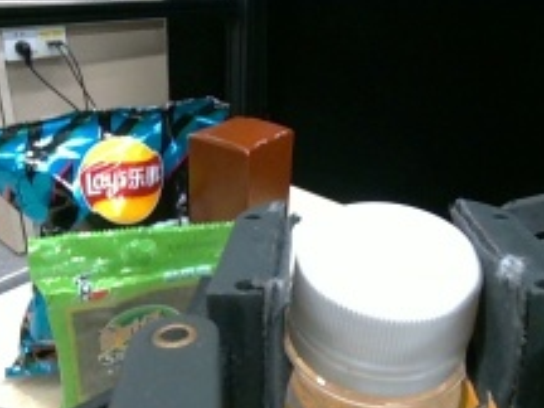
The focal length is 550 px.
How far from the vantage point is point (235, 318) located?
0.076 m

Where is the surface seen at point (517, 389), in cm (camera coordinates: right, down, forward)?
(3.5, 2.6, 7.4)

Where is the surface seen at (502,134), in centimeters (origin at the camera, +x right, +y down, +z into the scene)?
(51.0, -15.3, 116.7)

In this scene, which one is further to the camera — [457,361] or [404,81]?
[404,81]

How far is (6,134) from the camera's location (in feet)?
1.182

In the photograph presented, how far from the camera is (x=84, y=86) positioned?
1660 millimetres

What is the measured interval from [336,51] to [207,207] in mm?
1100

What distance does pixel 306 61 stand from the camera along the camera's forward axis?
4.754ft

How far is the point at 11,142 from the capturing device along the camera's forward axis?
1.176 feet

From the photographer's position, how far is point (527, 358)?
2.84 inches

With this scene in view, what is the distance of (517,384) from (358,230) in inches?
1.33

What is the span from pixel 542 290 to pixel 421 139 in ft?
4.212

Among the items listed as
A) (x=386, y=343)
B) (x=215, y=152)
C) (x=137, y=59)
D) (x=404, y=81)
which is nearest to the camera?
(x=386, y=343)

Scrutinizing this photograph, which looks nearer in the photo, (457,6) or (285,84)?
(457,6)

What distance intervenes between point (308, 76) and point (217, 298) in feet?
4.702

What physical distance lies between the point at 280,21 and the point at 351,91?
27.5cm

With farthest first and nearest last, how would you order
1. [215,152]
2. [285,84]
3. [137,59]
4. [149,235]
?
[137,59], [285,84], [215,152], [149,235]

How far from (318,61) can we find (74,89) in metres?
0.736

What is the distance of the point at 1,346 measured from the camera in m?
0.461

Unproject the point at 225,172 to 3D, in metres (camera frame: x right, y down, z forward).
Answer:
(-0.028, -0.020, 0.351)

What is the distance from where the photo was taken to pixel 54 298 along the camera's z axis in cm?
30.7

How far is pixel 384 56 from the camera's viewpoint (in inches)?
51.14
